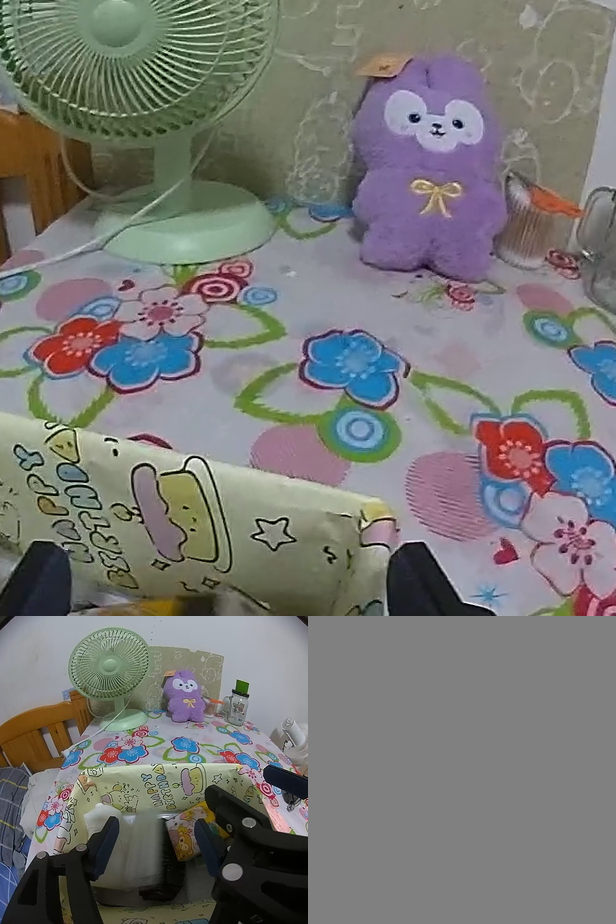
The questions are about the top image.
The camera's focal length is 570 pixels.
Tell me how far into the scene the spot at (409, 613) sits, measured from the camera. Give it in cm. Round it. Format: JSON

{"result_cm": 9}

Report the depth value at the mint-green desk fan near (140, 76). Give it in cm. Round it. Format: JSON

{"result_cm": 37}

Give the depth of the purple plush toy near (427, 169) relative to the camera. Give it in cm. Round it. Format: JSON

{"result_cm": 48}

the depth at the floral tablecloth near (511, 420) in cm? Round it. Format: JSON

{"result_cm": 35}

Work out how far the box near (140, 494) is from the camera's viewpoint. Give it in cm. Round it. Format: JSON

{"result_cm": 17}

